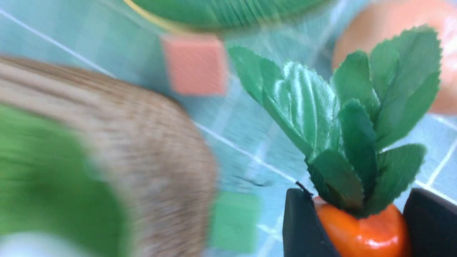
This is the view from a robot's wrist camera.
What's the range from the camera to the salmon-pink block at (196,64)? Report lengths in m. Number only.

0.205

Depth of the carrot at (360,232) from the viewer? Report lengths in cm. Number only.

9.0

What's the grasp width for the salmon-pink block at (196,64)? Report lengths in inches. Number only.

1.5

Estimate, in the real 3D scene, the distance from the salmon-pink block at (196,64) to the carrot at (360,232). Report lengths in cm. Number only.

14.8

